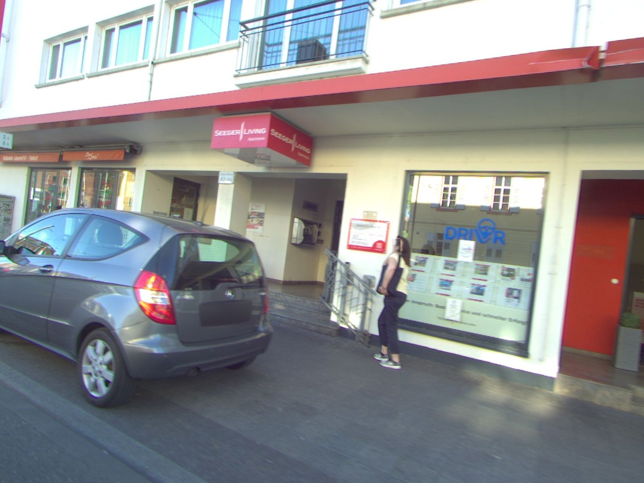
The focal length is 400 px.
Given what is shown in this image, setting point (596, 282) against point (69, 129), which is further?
point (69, 129)

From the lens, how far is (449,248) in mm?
11304

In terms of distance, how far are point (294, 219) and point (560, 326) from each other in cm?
629

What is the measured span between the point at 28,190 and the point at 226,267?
493 inches

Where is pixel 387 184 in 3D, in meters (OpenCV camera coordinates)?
(1.07, -0.88, 6.44)

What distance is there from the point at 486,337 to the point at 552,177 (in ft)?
7.43

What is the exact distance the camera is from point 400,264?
5293mm

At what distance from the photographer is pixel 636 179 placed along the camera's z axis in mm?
5175

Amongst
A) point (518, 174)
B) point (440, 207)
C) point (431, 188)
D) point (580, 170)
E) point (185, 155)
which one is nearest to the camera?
point (580, 170)

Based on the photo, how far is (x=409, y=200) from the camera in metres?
6.57

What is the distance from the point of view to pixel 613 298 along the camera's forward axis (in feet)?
21.0

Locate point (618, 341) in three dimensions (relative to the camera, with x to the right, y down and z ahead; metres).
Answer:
(4.51, 1.47, 5.99)

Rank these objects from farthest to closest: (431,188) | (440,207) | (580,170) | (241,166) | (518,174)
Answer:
1. (440,207)
2. (431,188)
3. (241,166)
4. (518,174)
5. (580,170)

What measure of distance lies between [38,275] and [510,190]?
33.2ft

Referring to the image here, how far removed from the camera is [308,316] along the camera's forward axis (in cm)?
724

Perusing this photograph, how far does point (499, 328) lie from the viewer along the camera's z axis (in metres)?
5.58

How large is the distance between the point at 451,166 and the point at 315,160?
2.45 m

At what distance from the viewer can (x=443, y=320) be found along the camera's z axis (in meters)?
5.99

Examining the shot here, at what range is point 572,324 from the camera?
262 inches

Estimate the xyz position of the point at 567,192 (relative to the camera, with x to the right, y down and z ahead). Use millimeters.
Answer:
(3199, -613, 5168)

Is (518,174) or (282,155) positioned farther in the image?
(282,155)

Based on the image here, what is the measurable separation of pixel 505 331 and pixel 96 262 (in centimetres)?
509

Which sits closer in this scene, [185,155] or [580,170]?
[580,170]
